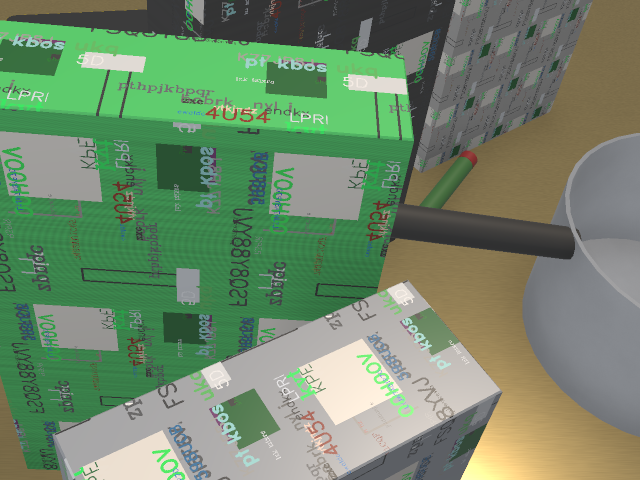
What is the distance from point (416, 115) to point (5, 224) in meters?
0.311

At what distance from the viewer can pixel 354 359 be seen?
0.351 metres

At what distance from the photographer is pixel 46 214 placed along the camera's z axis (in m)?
0.370

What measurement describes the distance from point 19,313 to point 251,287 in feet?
0.378

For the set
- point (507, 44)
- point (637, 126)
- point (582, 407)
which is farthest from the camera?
point (637, 126)

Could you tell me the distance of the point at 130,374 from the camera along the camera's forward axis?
1.510ft

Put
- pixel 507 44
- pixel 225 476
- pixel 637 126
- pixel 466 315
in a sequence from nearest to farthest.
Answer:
pixel 225 476
pixel 466 315
pixel 507 44
pixel 637 126

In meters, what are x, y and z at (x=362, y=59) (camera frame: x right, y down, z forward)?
(0.018, -0.077, 0.373)

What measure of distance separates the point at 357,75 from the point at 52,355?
0.710 feet

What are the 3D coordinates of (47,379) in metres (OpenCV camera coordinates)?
(-0.145, 0.074, 0.463)

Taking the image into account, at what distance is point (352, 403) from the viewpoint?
13.28 inches

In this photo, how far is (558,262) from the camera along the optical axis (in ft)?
1.929

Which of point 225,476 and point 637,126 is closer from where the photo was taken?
point 225,476

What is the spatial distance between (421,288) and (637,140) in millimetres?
195

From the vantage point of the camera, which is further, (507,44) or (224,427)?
(507,44)

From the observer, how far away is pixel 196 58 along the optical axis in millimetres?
361

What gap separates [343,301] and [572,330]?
23.5 centimetres

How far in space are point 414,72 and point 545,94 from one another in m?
0.289

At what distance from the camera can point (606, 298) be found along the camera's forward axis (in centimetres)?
54.5

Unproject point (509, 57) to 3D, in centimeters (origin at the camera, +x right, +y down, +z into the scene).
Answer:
(15.8, -15.2, 72.3)

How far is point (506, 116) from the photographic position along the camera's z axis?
0.788 metres

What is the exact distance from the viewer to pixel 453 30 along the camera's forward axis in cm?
65.5

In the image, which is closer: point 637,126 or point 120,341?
point 120,341
